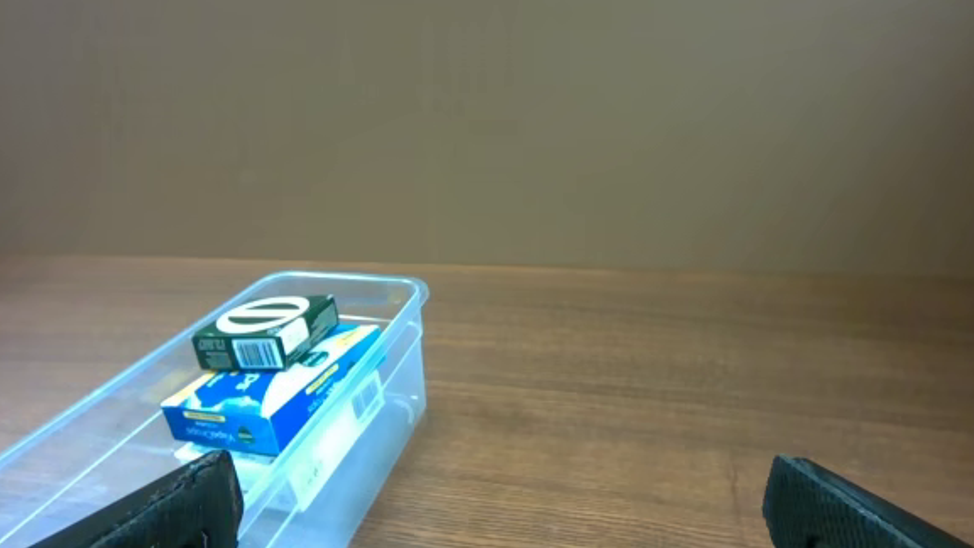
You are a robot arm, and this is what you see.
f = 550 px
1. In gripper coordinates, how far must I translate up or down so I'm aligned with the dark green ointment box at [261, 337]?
It's 9.7cm down.
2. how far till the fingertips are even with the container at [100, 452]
14.9cm.
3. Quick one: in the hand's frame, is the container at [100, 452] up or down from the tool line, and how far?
Move the gripper 13.1cm down.
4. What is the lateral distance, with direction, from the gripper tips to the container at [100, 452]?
Around 22.1cm left.
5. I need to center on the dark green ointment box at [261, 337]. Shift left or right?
I'd say left.
